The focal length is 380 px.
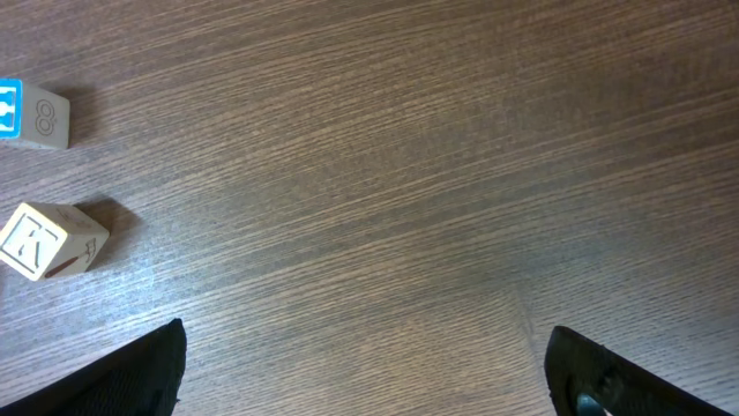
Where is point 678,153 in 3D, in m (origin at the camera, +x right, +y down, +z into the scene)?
(0.180, -0.031, 0.213)

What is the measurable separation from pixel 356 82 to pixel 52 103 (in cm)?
17.1

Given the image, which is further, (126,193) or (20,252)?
(126,193)

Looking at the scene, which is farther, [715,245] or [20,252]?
[715,245]

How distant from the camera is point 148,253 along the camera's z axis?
0.701ft

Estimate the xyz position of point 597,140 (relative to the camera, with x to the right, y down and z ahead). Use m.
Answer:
(0.134, -0.038, 0.215)

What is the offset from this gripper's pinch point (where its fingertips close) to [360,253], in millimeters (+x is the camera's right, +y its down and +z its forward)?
(-3, -8, 117)

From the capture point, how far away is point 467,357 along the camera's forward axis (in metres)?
0.207

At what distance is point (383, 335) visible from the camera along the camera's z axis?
20.9cm

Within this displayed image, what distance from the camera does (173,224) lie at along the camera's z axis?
215 mm

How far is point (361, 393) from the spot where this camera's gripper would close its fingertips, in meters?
0.131

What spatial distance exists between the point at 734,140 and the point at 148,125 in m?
0.340

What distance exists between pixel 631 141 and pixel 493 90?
8.4 centimetres

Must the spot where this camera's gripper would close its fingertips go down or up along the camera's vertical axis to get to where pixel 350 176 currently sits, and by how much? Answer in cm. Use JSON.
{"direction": "up", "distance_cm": 5.2}

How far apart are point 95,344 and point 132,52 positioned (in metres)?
0.172

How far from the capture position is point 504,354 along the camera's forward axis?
0.207 m

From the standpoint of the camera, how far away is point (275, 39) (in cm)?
22.2

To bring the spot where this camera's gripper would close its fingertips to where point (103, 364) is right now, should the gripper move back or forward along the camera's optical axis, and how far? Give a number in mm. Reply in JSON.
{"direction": "back", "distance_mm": 26}

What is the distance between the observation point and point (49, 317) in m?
0.212

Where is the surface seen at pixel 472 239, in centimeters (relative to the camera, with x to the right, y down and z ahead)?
(6.0, 1.9, 21.2)

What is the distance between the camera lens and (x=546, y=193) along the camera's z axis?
21.3 centimetres

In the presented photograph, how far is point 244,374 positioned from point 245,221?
0.086 m

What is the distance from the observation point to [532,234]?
211 millimetres

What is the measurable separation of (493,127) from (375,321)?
0.425 ft
